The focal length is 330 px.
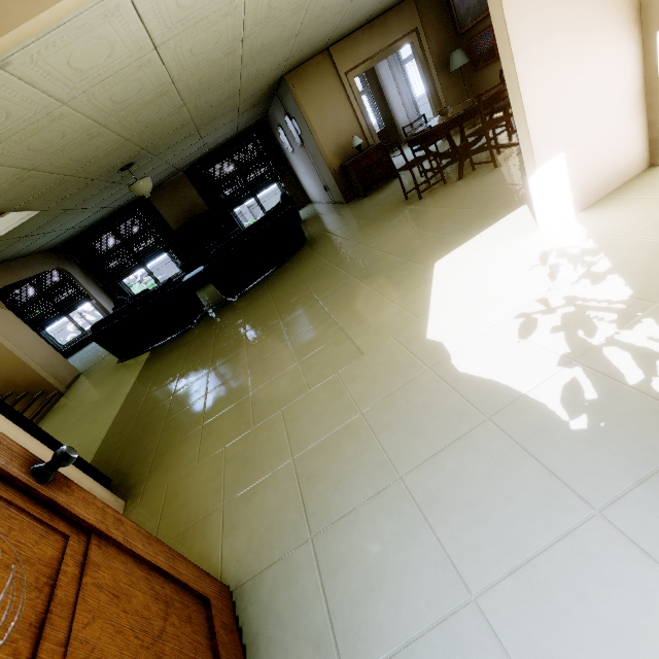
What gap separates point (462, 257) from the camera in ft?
9.59

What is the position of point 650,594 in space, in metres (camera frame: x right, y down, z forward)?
(0.88, 0.73, 0.90)

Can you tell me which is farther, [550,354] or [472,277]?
[472,277]

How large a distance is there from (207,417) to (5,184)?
3844 millimetres

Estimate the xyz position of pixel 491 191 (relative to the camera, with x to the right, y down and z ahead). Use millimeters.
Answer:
(1895, -1618, 3850)

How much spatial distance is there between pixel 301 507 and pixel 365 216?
523 centimetres

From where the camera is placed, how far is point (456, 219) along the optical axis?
3689 millimetres

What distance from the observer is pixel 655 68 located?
7.34 feet

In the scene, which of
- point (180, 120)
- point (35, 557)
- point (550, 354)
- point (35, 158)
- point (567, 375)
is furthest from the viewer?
point (180, 120)

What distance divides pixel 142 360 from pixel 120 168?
357 cm

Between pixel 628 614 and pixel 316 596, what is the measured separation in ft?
3.31

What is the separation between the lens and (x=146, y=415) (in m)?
3.70

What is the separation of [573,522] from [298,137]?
29.6ft

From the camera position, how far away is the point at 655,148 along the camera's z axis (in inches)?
98.2

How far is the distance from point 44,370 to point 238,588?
7.52 meters

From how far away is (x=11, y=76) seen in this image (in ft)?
7.76

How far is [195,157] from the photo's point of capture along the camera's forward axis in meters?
9.25

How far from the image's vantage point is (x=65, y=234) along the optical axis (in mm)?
8633

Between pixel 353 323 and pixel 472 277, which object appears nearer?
pixel 472 277

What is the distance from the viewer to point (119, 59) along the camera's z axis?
2.93 metres

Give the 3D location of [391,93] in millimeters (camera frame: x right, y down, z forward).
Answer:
(1984, -7525, 10492)

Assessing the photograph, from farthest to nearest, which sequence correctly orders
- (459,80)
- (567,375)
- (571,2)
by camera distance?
(459,80)
(571,2)
(567,375)

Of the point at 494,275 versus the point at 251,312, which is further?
the point at 251,312
